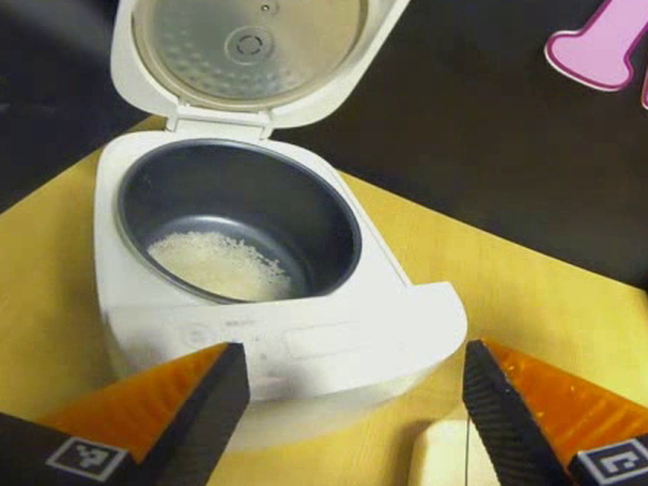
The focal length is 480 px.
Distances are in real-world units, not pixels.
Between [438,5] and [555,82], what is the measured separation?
17.6 centimetres

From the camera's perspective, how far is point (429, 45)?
480 millimetres

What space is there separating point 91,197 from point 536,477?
0.543 meters

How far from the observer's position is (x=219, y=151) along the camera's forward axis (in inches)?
16.81

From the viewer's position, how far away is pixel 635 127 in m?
0.483

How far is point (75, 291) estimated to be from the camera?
40.8cm

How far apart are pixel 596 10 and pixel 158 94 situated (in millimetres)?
459

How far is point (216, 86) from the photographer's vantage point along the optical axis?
39.2cm

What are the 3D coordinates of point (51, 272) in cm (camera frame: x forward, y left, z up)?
(41.1, 26.8, -4.7)

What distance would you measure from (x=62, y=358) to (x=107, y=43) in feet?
1.760

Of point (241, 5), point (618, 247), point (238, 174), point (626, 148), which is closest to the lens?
point (241, 5)

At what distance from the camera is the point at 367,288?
13.63 inches

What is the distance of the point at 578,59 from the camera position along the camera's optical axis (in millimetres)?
433

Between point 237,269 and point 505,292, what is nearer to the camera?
point 237,269

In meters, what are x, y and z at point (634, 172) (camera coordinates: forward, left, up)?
(0.543, -0.431, 0.089)

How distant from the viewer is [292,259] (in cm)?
48.1

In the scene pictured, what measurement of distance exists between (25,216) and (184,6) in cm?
31.7

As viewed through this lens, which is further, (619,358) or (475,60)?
(619,358)

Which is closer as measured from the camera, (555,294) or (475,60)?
(475,60)

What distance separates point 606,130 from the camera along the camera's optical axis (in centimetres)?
50.3

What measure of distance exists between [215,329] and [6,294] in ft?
0.902

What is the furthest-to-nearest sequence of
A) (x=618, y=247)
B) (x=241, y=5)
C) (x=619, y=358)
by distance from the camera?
1. (x=618, y=247)
2. (x=619, y=358)
3. (x=241, y=5)

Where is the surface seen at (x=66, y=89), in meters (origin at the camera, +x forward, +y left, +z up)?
(0.649, 0.433, 0.260)
